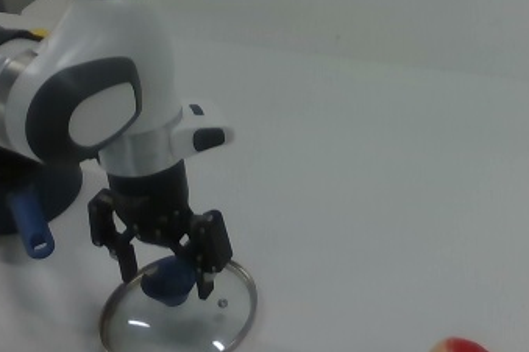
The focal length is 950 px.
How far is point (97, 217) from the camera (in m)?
0.963
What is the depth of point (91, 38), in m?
0.779
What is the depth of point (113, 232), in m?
0.993
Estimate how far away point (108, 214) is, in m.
0.965
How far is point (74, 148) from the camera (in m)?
0.766
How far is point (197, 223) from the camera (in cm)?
92.1
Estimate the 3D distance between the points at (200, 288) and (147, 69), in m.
0.259
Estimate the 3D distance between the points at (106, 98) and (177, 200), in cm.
17.2
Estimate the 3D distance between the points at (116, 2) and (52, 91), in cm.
9.5
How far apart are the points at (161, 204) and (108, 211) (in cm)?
9.2
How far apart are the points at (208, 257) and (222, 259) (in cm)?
1.7
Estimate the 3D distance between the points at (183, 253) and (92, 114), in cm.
22.1
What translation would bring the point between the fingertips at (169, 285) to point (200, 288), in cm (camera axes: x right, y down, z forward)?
3.6, -0.3, -3.4
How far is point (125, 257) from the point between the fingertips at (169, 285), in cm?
5.4
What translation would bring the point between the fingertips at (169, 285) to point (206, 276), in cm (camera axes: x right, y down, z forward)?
4.4, -1.7, -4.2
